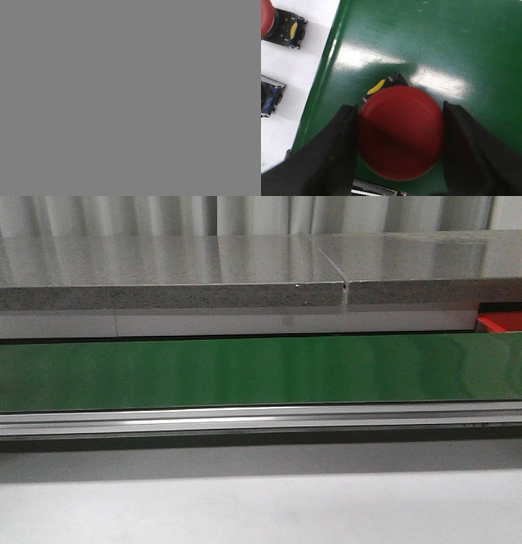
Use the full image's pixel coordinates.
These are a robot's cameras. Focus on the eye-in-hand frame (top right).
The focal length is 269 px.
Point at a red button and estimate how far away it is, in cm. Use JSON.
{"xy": [401, 131], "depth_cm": 10.9}
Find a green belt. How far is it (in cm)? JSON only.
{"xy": [453, 46], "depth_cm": 18.9}
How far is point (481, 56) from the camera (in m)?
0.19
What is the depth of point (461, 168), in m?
0.09
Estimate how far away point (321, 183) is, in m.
0.06
